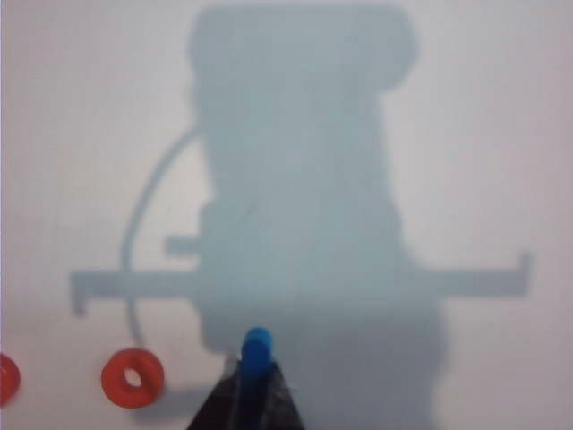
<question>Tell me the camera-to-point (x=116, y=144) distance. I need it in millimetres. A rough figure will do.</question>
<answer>165</answer>
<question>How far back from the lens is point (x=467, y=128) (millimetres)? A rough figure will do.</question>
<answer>169</answer>
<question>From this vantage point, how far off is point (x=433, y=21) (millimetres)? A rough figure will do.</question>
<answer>163</answer>
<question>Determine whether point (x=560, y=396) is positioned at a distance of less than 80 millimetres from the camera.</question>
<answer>no</answer>
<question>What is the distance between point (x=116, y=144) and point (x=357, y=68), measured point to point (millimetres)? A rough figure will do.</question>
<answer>102</answer>
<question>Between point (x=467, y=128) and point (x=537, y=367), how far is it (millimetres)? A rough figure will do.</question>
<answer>112</answer>
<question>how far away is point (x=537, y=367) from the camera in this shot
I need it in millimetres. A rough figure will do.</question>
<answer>183</answer>
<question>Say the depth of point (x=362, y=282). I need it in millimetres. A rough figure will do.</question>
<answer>176</answer>
